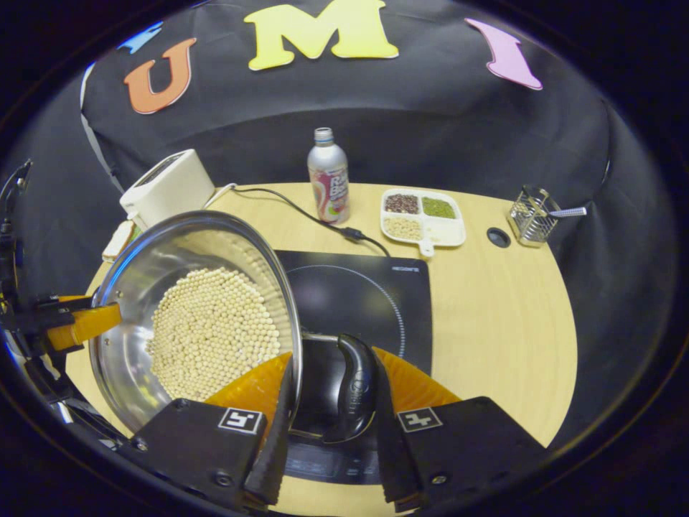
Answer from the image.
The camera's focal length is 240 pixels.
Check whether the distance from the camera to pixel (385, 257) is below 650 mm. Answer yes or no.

Yes

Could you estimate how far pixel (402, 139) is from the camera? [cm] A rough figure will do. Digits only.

50

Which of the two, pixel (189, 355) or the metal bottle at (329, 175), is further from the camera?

metal bottle at (329, 175)

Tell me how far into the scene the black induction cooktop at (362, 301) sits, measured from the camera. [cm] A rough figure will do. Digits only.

27

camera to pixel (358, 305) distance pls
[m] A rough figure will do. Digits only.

0.27

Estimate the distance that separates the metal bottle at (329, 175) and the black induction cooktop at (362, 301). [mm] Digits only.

223

